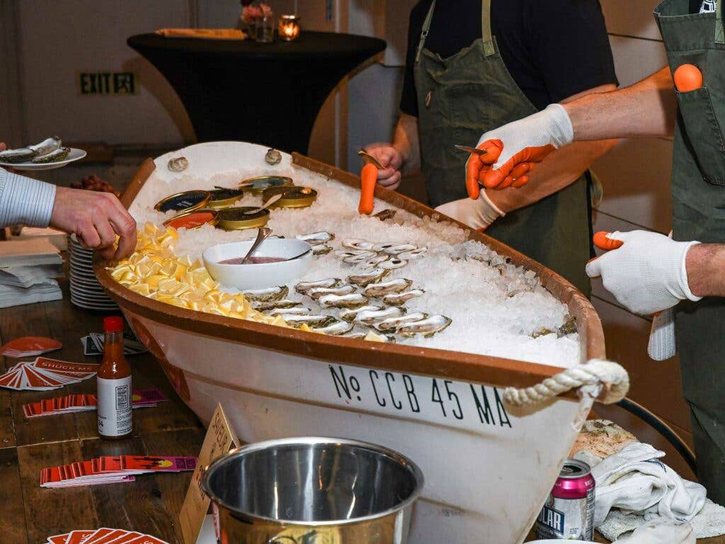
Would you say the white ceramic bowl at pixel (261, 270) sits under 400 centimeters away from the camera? Yep
